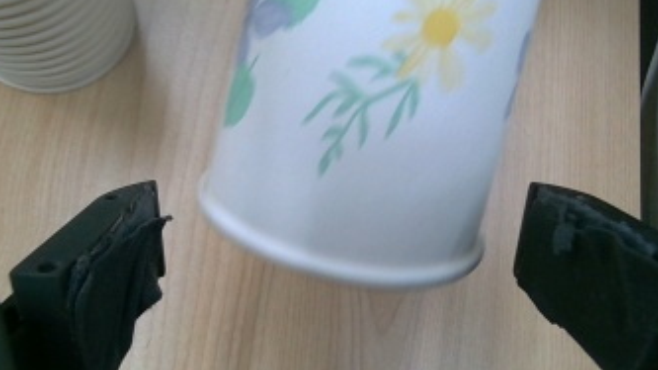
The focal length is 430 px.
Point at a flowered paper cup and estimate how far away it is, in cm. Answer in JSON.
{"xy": [372, 121], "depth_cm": 7.4}
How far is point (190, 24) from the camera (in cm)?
20.0
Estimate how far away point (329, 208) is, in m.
0.08
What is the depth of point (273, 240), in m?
0.08
